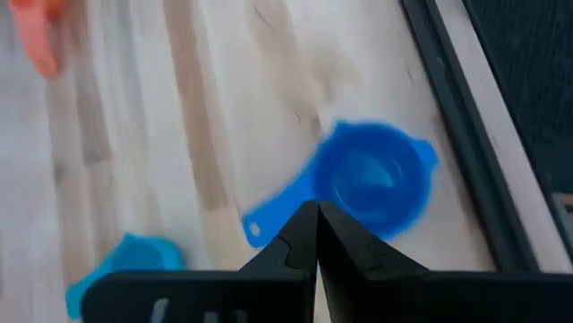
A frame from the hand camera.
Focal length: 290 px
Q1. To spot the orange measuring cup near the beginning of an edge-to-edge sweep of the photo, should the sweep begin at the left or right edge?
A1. Left.

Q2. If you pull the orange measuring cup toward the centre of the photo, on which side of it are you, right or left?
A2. Right.

